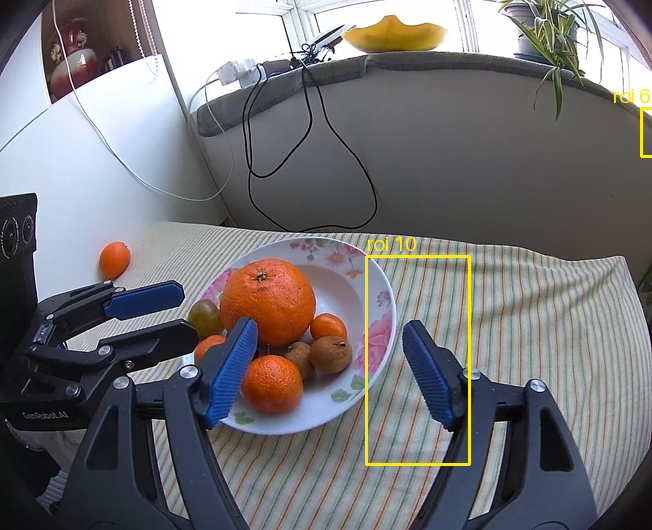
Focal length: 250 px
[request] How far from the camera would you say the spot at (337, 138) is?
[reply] Around 399 millimeters.
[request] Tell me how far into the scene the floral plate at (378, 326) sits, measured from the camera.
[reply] Around 163 millimeters.
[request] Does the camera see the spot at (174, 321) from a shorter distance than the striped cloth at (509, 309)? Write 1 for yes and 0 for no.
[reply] 1
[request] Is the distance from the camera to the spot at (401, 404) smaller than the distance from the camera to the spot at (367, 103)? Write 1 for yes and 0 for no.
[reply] 1
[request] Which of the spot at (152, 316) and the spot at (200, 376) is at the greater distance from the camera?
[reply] The spot at (152, 316).
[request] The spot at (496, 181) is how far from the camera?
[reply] Around 330 millimeters.
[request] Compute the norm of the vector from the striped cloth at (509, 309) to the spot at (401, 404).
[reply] Around 115 millimeters.
